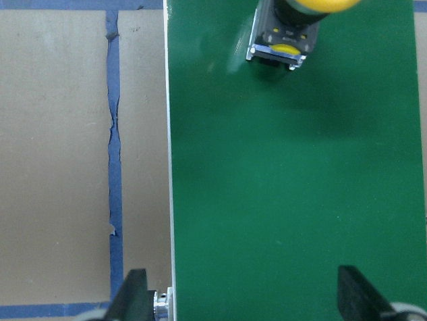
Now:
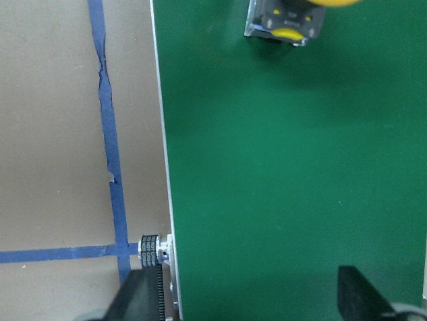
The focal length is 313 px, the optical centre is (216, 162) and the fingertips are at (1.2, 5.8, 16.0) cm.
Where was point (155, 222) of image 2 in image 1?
[153, 278]
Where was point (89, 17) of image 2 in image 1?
[106, 81]
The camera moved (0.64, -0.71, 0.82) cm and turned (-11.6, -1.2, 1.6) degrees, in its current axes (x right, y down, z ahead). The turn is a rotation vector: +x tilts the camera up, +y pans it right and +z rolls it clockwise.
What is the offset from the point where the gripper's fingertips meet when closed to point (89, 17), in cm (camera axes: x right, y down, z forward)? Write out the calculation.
Same point in image 1: (106, 81)
Lens distortion: small
Without the rotation = (106, 81) rotated by (11.6, 1.2, -1.6) degrees = (102, 13)
Parallax in x = 102 − 89 = 13 px
Pixels from centre = 102 − 216 = -114 px
Depth = (focal length × move right − pixels from centre × move ahead) / parallax = (313 × 0.64 − (-114) × 0.82) / 13 = (200.32 − (-93.48)) / 13 = 293.8 / 13 = 22.6 cm
Right of the camera = (x − centre x) × depth / focal length = (89 − 216) × 22.6 / 313 = -9.2 cm
Down from the camera = (y − centre y) × depth / focal length = (17 − 162) × 22.6 / 313 = -10.5 cm
Offset = (right, down, depth) − fingertips = (-9.2, -10.5, 22.6) − (1.2, 5.8, 16.0) = (-10.4, -16.3, 6.6) cm
If I closed now, would that point be between the fingertips? no
